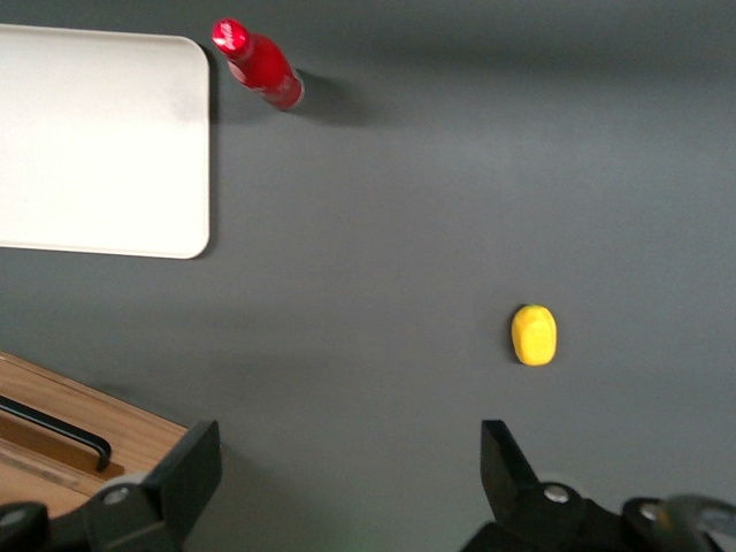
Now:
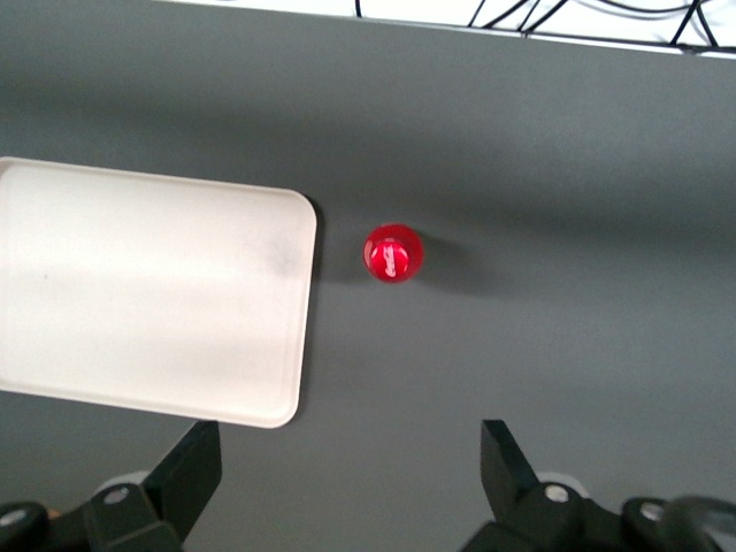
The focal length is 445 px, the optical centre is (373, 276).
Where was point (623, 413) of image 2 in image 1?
[494, 228]
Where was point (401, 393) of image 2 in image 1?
[299, 222]
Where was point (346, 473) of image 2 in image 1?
[257, 299]
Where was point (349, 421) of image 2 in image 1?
[255, 251]
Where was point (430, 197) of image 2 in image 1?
[309, 37]
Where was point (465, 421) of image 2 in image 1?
[357, 244]
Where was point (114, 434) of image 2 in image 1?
[48, 279]
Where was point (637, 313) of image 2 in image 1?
[500, 135]
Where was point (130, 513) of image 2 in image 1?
on the gripper
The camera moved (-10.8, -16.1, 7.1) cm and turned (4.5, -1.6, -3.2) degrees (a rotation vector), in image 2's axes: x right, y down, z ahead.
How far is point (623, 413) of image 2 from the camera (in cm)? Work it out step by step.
Match in image 1: (494, 228)
Lens distortion: small
Without the rotation = (494, 228) rotated by (-4.5, 1.6, 3.2) degrees = (508, 270)
Disparity in y = 270 - 413 = -143 px
Pixels from centre = 270 - 276 = -6 px
Depth = (focal length * move down - pixels from centre * move ahead) / disparity = (445 * (-16.1) - (-6) * 7.1) / (-143) = (-7164.5 - (-42.6)) / (-143) = -7121.9 / (-143) = 49.8 cm
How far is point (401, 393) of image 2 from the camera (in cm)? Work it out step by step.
Match in image 1: (299, 222)
Lens distortion: small
Without the rotation = (299, 222) rotated by (-4.5, 1.6, 3.2) degrees = (314, 254)
Disparity in y = 254 - 393 = -139 px
Pixels from centre = 254 - 276 = -22 px
Depth = (focal length * move down - pixels from centre * move ahead) / disparity = (445 * (-16.1) - (-22) * 7.1) / (-139) = (-7164.5 - (-156.2)) / (-139) = -7008.3 / (-139) = 50.4 cm
